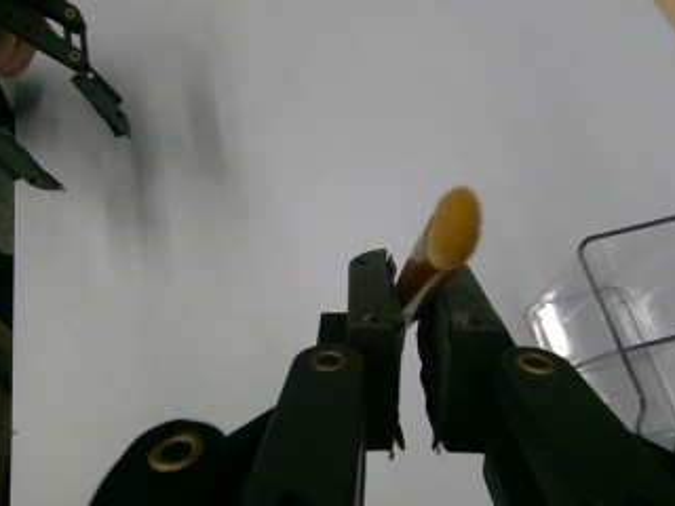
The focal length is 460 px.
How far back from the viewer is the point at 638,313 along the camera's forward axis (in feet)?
0.832

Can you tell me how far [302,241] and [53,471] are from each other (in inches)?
7.98

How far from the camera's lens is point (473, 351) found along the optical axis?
0.072 metres

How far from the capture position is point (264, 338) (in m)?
0.287

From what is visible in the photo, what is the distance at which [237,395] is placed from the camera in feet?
0.909

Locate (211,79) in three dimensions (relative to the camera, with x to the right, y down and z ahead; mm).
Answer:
(-101, -140, 373)

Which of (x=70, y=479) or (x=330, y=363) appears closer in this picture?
(x=330, y=363)

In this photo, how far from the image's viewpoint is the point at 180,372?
28.8 cm

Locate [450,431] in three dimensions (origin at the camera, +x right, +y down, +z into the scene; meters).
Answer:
(0.019, 0.030, 0.076)

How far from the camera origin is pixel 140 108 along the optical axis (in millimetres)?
373

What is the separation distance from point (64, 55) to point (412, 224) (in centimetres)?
22.6

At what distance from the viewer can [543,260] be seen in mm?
276

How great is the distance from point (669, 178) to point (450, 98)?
0.505ft

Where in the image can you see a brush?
[446, 245]

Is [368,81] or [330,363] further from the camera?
[368,81]

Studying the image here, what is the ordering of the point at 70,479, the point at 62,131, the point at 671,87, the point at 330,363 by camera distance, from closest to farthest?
the point at 330,363, the point at 70,479, the point at 671,87, the point at 62,131

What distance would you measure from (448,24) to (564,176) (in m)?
0.157

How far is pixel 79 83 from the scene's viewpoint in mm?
267
